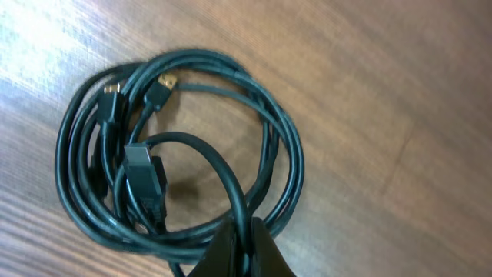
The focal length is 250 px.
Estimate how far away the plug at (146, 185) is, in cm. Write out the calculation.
Actual span: about 1.9 cm
Edge pixels: (131, 190), (166, 180)
Span in pixels = sqrt((166 - 131)^2 + (190 - 180)^2) = 36 px
Distance from the camera = focal length * actual span / span in pixels = 250 * 1.9 / 36 = 13.2 cm
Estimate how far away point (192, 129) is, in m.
0.199
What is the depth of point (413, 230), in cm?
24.5
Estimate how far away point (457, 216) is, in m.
0.262
